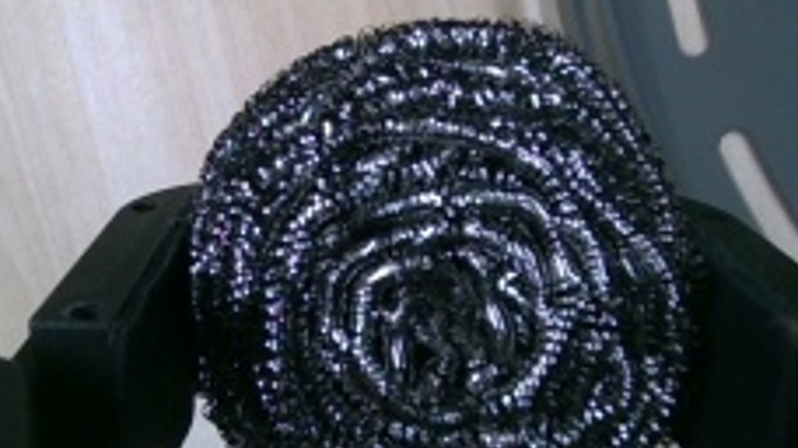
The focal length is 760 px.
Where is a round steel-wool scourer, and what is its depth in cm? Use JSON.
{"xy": [442, 250], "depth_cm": 6.5}
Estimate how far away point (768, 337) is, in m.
0.063
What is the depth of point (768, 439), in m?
0.062
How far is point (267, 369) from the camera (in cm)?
6.7
